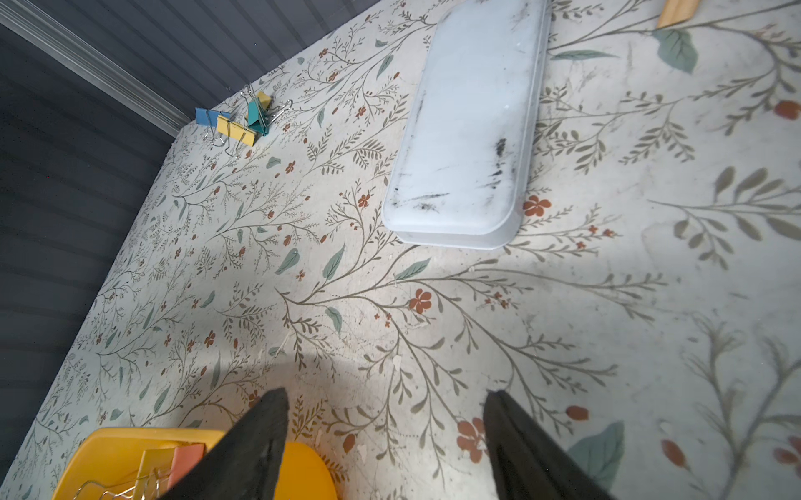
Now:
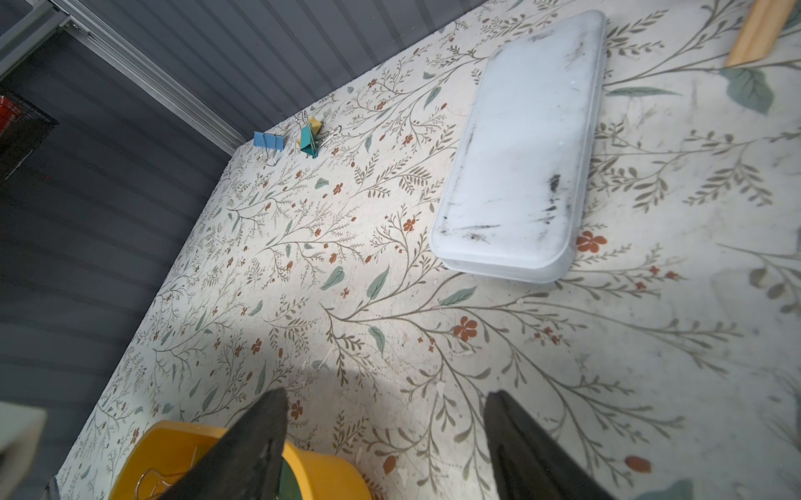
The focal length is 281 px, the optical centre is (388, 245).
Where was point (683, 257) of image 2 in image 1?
[618, 215]
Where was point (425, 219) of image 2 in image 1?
[380, 194]
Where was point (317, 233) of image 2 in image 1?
[270, 215]
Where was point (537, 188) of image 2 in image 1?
[485, 153]
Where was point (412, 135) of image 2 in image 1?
[365, 107]
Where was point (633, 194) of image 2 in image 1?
[575, 156]
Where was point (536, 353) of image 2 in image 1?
[486, 318]
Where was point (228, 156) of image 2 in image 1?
[171, 138]
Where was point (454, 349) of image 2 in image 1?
[409, 322]
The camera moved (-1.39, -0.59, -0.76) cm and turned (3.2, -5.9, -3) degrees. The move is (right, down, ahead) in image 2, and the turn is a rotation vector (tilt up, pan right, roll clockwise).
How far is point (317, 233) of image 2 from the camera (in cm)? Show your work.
Match in image 1: (270, 215)
Lens distortion: small
With the camera's turn undone = (270, 215) rotated by (-3.2, 5.9, 3) degrees = (304, 226)
Shift in x = 304 - 317 = -13 px
Pixels from centre = 304 - 388 = -84 px
Depth = (focal length * move right - pixels from centre * move ahead) / shift = (281 * (-1.39) - (-84) * (-0.76)) / (-13) = (-390.59 - 63.84) / (-13) = -454.43 / (-13) = 35.0 cm
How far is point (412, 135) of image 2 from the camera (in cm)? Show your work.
Match in image 1: (365, 107)
Lens distortion: small, but non-square pixels can throw off triangulation
Depth: about 32.2 cm
